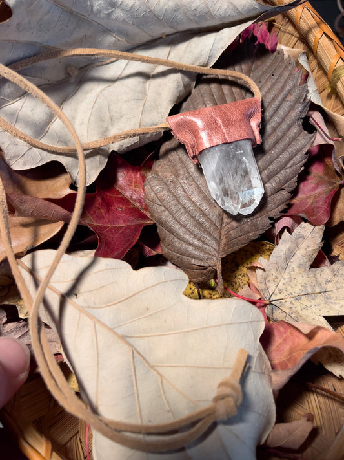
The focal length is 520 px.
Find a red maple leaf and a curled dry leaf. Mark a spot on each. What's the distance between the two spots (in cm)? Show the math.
Red maple leaf: pixel (101, 208), depth ≈ 21.8 cm
Curled dry leaf: pixel (274, 160), depth ≈ 21.8 cm
Gap across the image ≈ 7.5 cm
Depth gap = 21.8 - 21.8 = 0.0 cm
Total distance = sqrt(gap across the image^2 + depth gap^2) = sqrt(7.5^2 + 0.0^2) = 7.5 cm
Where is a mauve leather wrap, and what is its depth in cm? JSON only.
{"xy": [217, 125], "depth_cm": 20.2}
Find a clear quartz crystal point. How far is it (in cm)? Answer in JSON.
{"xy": [233, 176], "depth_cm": 20.6}
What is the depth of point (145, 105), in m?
0.22
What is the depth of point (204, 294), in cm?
22.6
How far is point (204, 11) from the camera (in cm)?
20.4
